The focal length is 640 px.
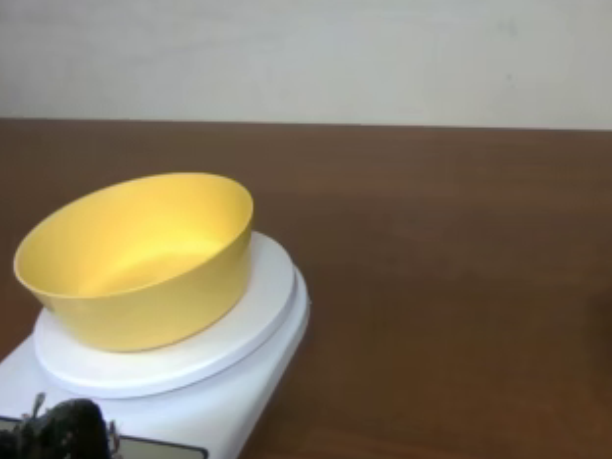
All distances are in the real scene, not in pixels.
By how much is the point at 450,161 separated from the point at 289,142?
17.2 centimetres

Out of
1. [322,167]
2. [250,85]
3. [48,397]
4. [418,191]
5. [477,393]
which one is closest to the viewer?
[477,393]

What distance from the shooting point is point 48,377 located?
356 mm

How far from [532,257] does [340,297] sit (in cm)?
13.1

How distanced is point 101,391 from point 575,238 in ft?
1.01

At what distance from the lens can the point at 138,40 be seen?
704 mm

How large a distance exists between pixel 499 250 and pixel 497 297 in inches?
2.11

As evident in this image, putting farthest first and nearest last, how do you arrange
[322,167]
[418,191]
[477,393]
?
1. [322,167]
2. [418,191]
3. [477,393]

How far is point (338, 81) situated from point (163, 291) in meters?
0.39

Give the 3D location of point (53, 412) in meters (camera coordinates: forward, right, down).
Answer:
(0.093, -0.033, 0.024)

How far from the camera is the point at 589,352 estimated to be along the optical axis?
0.33 meters

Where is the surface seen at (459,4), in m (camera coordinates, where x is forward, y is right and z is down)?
(0.555, 0.139, -0.204)

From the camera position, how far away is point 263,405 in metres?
0.33

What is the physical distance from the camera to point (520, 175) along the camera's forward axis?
1.680ft

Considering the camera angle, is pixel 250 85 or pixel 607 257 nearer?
pixel 607 257

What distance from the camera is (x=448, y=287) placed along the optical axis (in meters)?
0.40

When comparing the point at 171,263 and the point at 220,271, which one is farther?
the point at 171,263

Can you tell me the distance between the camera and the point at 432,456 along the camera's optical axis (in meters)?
0.30

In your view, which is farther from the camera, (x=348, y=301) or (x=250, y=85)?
(x=250, y=85)

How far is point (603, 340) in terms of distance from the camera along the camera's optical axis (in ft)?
1.10

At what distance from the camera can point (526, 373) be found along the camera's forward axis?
0.33 meters

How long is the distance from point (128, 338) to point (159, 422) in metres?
0.04

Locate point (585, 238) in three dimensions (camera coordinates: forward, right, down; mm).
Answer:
(422, 196, 7)
